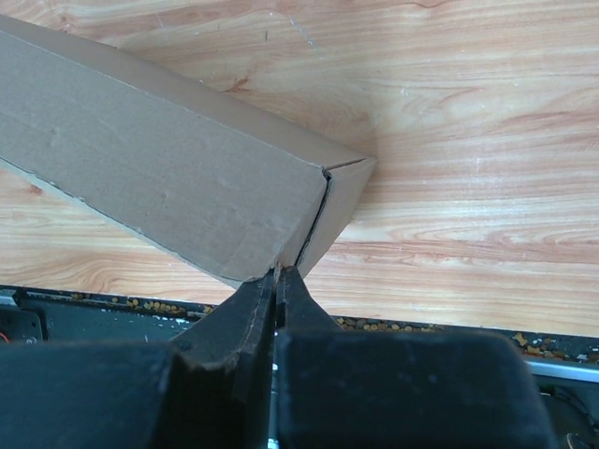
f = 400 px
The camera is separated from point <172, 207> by 16.5 centimetres.
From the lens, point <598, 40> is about 26.8 centimetres away.
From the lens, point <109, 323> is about 43.7 centimetres away.
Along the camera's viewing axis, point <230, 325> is 8.7 centimetres out.
